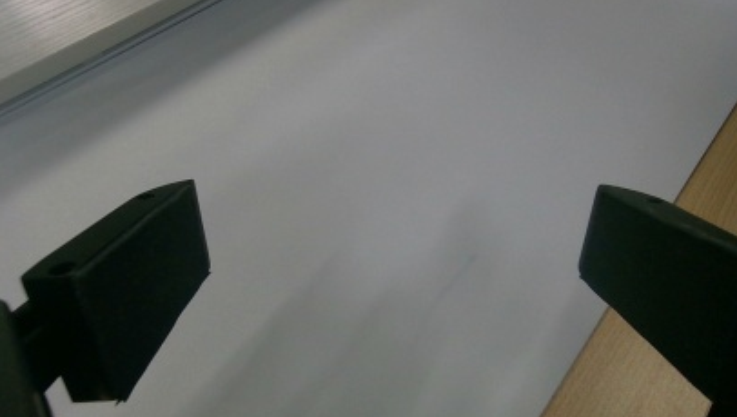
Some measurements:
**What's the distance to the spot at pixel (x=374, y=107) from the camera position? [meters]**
Depth: 0.182 m.

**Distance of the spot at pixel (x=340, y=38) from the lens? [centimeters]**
Looks like 20.6 cm.

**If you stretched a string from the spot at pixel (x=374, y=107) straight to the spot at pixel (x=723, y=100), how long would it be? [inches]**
Best guess: 6.9 in.

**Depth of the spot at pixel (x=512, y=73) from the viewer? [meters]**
Estimated at 0.198 m.

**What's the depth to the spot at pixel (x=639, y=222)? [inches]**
Roughly 2.8 in from the viewpoint.

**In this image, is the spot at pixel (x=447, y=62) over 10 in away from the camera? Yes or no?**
No

